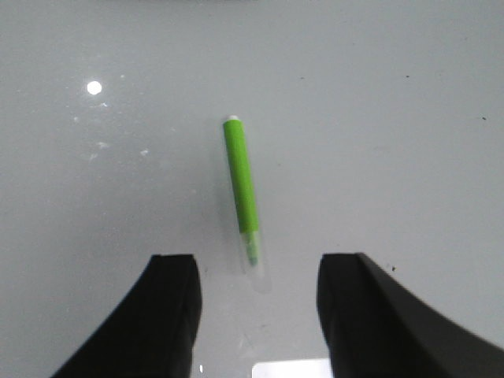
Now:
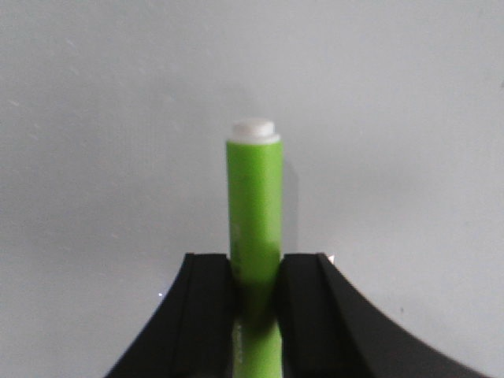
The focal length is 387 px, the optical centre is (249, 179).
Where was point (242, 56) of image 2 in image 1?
[198, 74]
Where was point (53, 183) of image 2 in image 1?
[125, 126]
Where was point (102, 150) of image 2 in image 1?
[145, 112]
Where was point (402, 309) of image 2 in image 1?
[279, 171]
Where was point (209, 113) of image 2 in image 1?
[187, 95]
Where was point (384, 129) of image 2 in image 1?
[258, 96]
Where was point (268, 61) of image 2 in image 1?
[208, 75]
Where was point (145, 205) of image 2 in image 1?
[162, 132]
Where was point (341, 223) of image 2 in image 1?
[246, 134]
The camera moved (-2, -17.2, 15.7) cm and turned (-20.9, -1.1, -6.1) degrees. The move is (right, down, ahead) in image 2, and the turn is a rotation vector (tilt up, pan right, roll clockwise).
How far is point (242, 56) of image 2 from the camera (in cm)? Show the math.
In image 1: (198, 74)
Lens distortion: small
Corrected for the turn = (198, 74) rotated by (20.9, 1.1, 6.1) degrees = (219, -108)
Parallax in y = -108 − 56 = -164 px
Pixels from centre = -108 − 179 = -287 px
Depth = (focal length × move down − pixels from centre × move ahead) ÷ parallax = (387 × (-17.2) − (-287) × 15.7) ÷ (-164) = (-6656.4 − (-4505.9)) ÷ (-164) = -2150.5 ÷ (-164) = 13.1 cm
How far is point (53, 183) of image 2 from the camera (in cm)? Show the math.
In image 1: (125, 126)
Lens distortion: small
Corrected for the turn = (125, 126) rotated by (20.9, 1.1, 6.1) degrees = (132, -47)
Parallax in y = -47 − 183 = -230 px
Pixels from centre = -47 − 179 = -226 px
Depth = (focal length × move down − pixels from centre × move ahead) ÷ parallax = (387 × (-17.2) − (-226) × 15.7) ÷ (-230) = (-6656.4 − (-3548.2)) ÷ (-230) = -3108.2 ÷ (-230) = 13.5 cm
